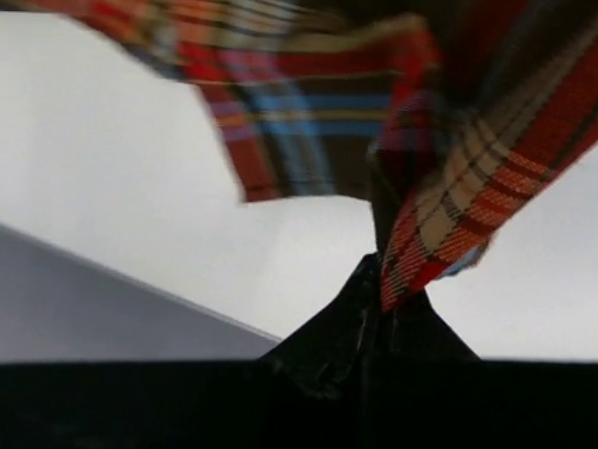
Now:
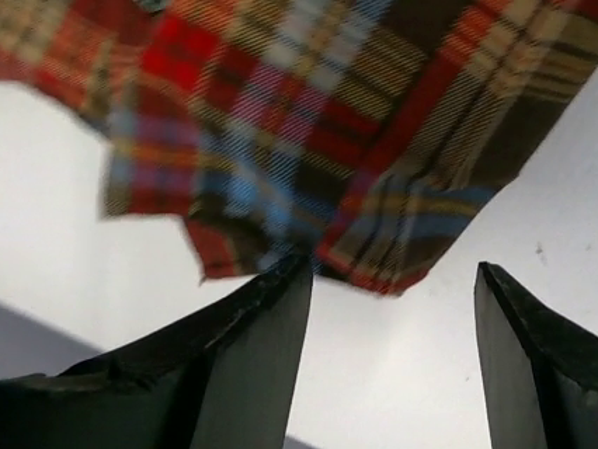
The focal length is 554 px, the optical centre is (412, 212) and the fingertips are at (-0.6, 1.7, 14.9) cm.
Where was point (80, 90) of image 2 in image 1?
[131, 20]
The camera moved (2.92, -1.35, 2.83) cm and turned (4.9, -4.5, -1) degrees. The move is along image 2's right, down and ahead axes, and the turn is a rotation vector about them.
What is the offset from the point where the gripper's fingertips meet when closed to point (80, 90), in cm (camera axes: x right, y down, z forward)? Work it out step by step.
Same point in image 1: (131, 20)
Lens distortion: small
Corrected for the turn = (131, 20) rotated by (-4.9, 4.5, 1) degrees = (193, 73)
Disparity in x = 193 - 80 = 113 px
Pixels from centre = 193 - 412 = -219 px
Depth = (focal length · move right - pixels from centre · move ahead) / disparity = (554 · 2.92 - (-219) · 2.83) / 113 = (1617.68 - (-619.77)) / 113 = 2237.45 / 113 = 19.8 cm
Right of the camera = (x - centre x) · depth / focal length = (80 - 412) · 19.8 / 554 = -11.9 cm
Down from the camera = (y - centre y) · depth / focal length = (90 - 212) · 19.8 / 554 = -4.4 cm
Offset = (right, down, depth) - fingertips = (-11.9, -4.4, 19.8) - (-0.6, 1.7, 14.9) = (-11.3, -6.1, 4.9) cm
If I closed now, would that point be between the fingertips? no
